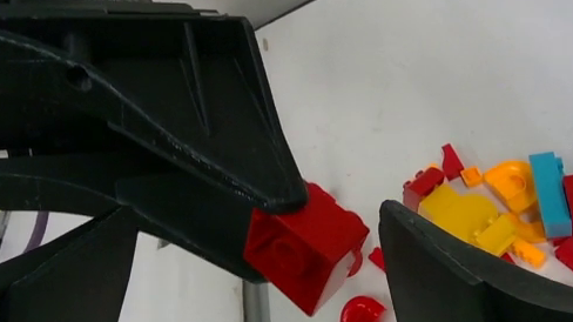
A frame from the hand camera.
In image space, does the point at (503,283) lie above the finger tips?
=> No.
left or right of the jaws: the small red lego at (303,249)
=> Right.
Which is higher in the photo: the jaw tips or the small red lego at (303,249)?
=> The jaw tips.
